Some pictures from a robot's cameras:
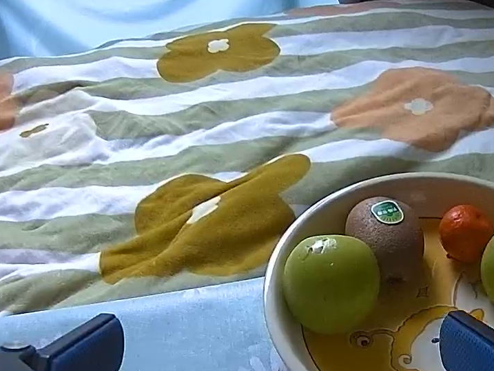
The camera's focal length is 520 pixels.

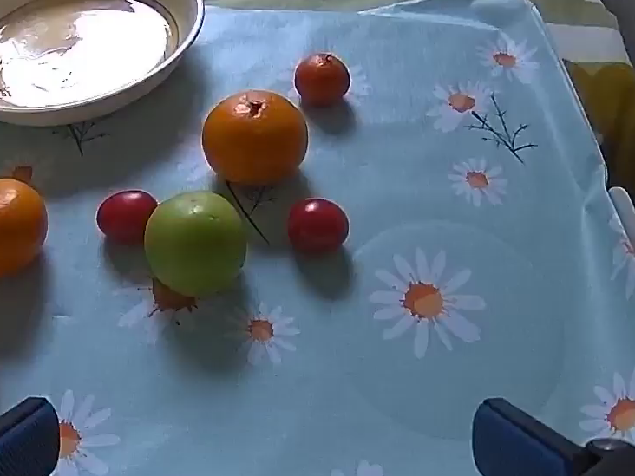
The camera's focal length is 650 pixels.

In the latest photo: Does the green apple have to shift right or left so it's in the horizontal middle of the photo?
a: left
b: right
b
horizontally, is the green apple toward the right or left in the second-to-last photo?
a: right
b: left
a
